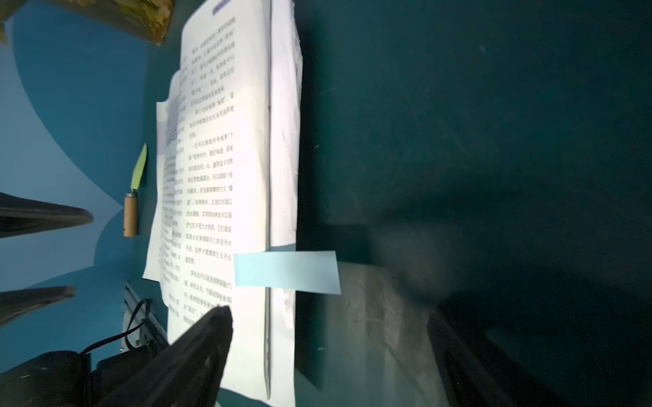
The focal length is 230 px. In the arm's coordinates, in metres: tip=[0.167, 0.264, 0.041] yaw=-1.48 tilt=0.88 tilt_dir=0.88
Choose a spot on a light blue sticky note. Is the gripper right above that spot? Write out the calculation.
Light blue sticky note: at (295, 270)
Where the gripper would land: (368, 304)
Offset right in the image: about -0.025 m
Offset up in the image: about 0.017 m
Image right, in the arm's axes = (cos(yaw), sin(yaw)) = (cos(-1.48), sin(-1.48)) = (0.091, -0.996)
Image up, in the arm's axes = (-sin(yaw), cos(yaw)) = (0.996, 0.091)
Move = offset right * image right + offset up * image up = -0.025 * (0.091, -0.996) + 0.017 * (0.996, 0.091) = (0.015, 0.026) m
New position = tip + move = (0.167, 0.264) + (0.015, 0.026) = (0.182, 0.290) m
Length of the move = sqrt(0.015^2 + 0.026^2) = 0.030 m
Lined up (within 0.02 m)? 0.030 >= 0.02, so no
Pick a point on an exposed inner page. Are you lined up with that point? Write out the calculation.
Exposed inner page: at (216, 194)
Where the gripper would land: (368, 304)
Offset right in the image: about -0.106 m
Offset up in the image: about 0.058 m
Image right, in the arm's axes = (cos(yaw), sin(yaw)) = (cos(-1.48), sin(-1.48)) = (0.091, -0.996)
Image up, in the arm's axes = (-sin(yaw), cos(yaw)) = (0.996, 0.091)
Move = offset right * image right + offset up * image up = -0.106 * (0.091, -0.996) + 0.058 * (0.996, 0.091) = (0.048, 0.111) m
New position = tip + move = (0.167, 0.264) + (0.048, 0.111) = (0.215, 0.375) m
Length of the move = sqrt(0.048^2 + 0.111^2) = 0.121 m
Lined up (within 0.02 m)? 0.121 >= 0.02, so no
